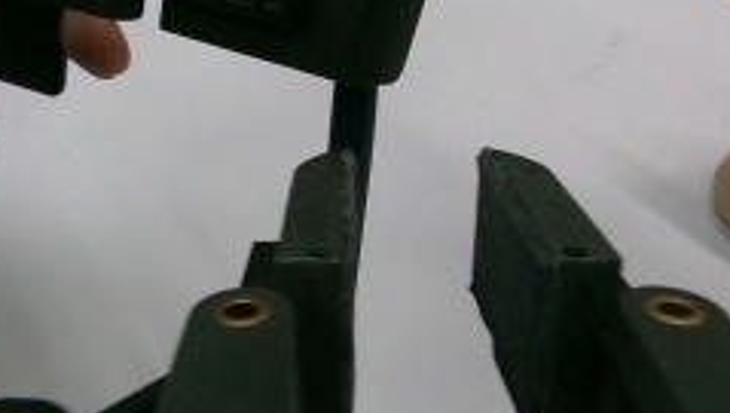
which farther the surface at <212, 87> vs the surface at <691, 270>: surface at <212, 87>
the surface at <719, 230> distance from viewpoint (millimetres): 279
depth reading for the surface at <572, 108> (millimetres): 339
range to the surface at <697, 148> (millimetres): 314
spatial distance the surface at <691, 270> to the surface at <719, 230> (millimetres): 28
